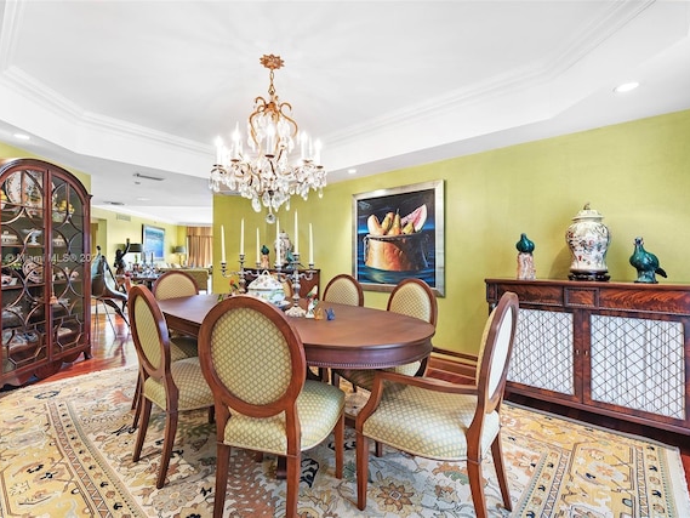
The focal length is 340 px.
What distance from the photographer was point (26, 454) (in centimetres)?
189

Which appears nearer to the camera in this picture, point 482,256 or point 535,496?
point 535,496

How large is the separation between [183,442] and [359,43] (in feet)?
8.81

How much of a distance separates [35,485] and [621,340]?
134 inches

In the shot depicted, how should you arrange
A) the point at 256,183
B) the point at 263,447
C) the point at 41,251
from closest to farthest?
1. the point at 263,447
2. the point at 256,183
3. the point at 41,251

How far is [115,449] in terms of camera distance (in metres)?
1.95

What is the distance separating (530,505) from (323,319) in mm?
1335

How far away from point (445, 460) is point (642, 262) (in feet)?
6.19

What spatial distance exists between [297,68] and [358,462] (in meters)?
2.41

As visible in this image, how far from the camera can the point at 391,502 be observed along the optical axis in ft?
5.19

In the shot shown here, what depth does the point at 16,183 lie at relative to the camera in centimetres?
278

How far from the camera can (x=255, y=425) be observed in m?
1.39

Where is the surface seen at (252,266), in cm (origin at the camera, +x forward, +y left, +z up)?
(521, 145, -11)

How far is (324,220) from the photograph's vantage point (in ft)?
14.8

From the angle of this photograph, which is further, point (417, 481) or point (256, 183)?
point (256, 183)

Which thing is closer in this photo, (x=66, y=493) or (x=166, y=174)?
(x=66, y=493)

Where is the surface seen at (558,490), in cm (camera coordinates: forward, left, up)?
(168, -105, -114)

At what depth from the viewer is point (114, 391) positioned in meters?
2.80

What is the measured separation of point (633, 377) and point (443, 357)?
5.20ft

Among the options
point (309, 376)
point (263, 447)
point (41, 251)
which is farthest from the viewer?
point (41, 251)

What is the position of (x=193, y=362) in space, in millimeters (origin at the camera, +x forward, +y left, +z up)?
(2000, 916, -621)

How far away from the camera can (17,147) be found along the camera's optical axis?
302 centimetres

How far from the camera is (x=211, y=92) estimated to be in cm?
264
